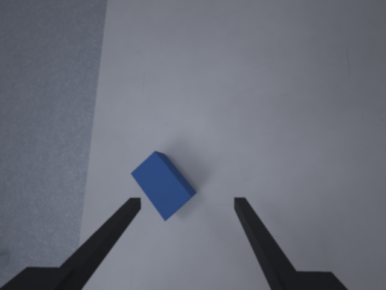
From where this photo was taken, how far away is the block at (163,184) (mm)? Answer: It's roughly 201 millimeters from the lens.
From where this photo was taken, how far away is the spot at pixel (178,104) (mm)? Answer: It's roughly 259 millimeters from the lens.
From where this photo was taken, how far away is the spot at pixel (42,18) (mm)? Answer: It's roughly 1642 millimeters from the lens.
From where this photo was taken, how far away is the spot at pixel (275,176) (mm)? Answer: It's roughly 214 millimeters from the lens.
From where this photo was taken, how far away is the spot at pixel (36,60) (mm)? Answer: It's roughly 1551 millimeters from the lens.
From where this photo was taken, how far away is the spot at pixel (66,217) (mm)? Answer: It's roughly 1193 millimeters from the lens.
